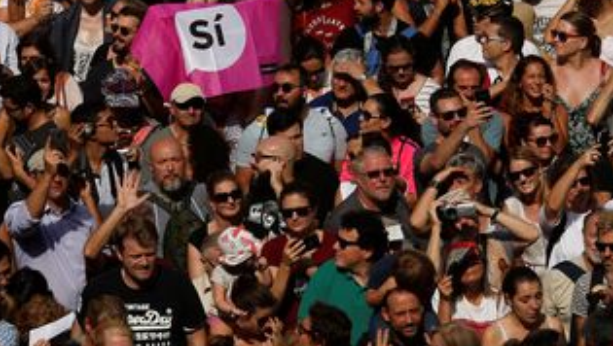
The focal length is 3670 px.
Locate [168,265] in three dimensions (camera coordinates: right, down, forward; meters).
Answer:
(-0.70, 0.47, 18.66)

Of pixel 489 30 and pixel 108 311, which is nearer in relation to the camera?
pixel 108 311

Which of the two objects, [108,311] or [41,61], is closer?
[108,311]

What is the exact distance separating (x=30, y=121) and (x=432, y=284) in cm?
363

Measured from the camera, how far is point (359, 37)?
2186 centimetres

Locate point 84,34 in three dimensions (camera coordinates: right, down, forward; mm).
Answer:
(-1349, -846, 22268)

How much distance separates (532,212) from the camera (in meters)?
19.6

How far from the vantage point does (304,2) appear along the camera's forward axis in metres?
22.1

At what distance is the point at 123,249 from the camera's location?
18246 mm

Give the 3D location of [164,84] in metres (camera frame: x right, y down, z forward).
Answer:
(-0.82, -0.51, 21.28)

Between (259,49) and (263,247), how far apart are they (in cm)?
282

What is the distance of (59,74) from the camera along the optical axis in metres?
21.6

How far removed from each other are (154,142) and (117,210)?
1.14 metres

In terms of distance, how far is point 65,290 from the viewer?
63.6ft

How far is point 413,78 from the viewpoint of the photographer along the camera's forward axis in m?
21.3

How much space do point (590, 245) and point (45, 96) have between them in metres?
4.03

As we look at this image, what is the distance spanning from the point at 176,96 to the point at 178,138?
256mm

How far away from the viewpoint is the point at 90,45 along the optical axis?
2219cm

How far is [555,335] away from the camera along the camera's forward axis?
57.0 ft

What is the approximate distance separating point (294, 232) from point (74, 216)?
1333 millimetres
